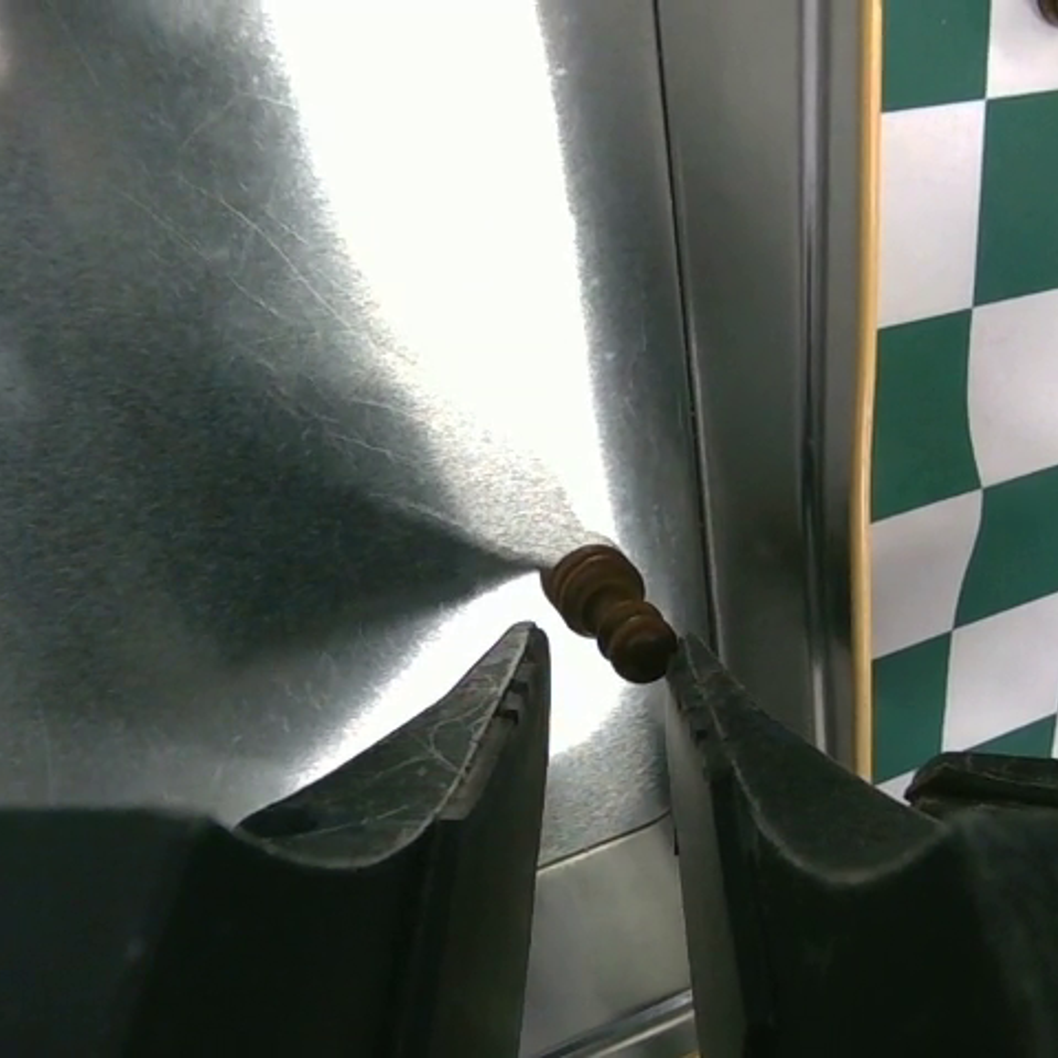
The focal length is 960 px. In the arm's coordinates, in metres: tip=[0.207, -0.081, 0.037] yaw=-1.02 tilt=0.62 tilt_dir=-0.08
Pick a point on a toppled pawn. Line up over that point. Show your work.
Toppled pawn: at (591, 583)
Going straight down, the gripper lands at: (602, 651)
Error right in the image ≈ 0.002 m
Error up in the image ≈ 0.007 m
Image right, in the arm's axes = (cos(yaw), sin(yaw)) = (cos(-1.02), sin(-1.02)) = (0.523, -0.852)
Image up, in the arm's axes = (-sin(yaw), cos(yaw)) = (0.852, 0.523)
Move = error right · image right + error up · image up = 0.002 · (0.523, -0.852) + 0.007 · (0.852, 0.523) = (0.007, 0.002) m
Target = tip + move = (0.207, -0.081) + (0.007, 0.002) = (0.214, -0.079) m
Length of the move = √(0.007² + 0.002²) = 0.007 m
Lined up already (within 0.02 m)? 0.007 < 0.02, so yes
